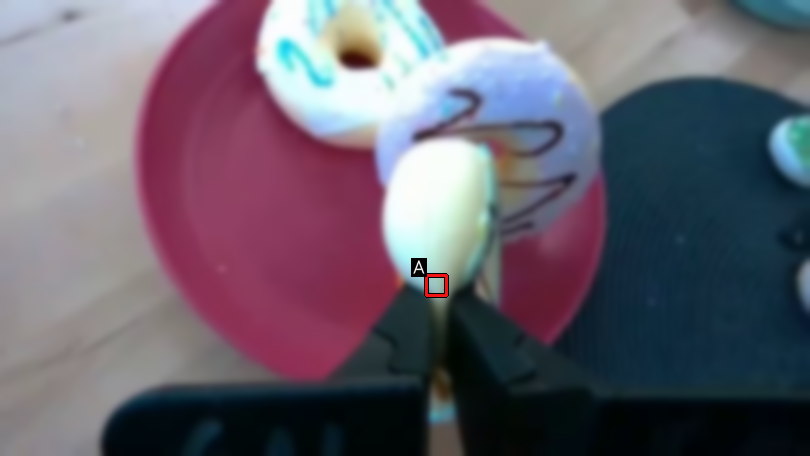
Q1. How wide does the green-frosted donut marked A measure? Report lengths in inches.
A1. Close to 1.0in.

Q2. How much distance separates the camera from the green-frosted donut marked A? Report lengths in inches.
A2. That's 3.7in.

